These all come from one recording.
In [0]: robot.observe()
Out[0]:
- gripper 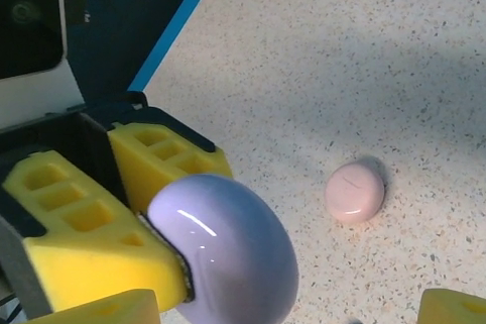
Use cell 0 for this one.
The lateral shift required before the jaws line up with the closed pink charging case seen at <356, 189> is 2in to the right.
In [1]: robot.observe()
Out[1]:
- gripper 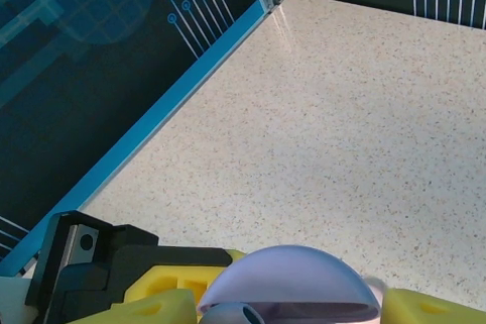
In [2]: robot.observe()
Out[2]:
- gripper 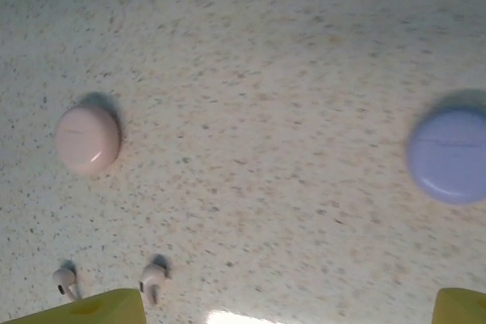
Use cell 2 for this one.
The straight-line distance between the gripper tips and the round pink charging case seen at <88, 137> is 9in.
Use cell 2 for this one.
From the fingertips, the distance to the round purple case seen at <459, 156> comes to 5in.
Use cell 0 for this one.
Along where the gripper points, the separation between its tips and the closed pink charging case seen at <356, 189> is 8in.
